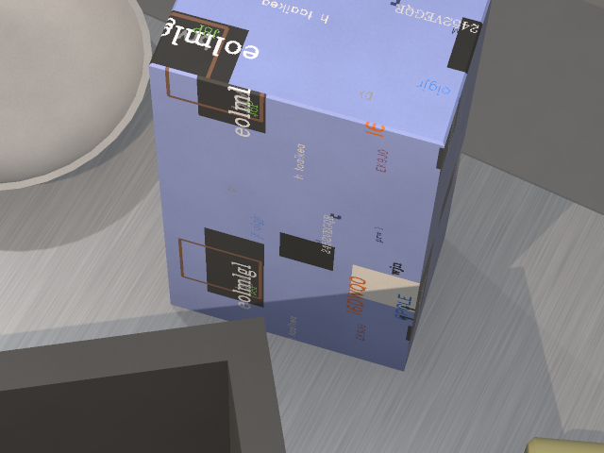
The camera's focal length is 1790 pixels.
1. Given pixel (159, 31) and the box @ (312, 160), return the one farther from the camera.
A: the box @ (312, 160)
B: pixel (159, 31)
B: pixel (159, 31)
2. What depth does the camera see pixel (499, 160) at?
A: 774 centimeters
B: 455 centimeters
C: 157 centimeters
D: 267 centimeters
C: 157 centimeters
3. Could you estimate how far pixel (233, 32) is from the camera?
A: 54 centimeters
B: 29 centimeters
A: 54 centimeters
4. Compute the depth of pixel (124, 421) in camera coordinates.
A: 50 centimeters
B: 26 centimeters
A: 50 centimeters
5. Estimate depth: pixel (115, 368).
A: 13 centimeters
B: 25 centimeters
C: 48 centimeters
C: 48 centimeters
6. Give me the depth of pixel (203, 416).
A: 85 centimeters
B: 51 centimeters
B: 51 centimeters
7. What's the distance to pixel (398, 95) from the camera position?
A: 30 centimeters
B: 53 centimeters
B: 53 centimeters
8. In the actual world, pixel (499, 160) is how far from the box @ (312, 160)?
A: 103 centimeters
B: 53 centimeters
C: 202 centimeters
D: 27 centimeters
A: 103 centimeters
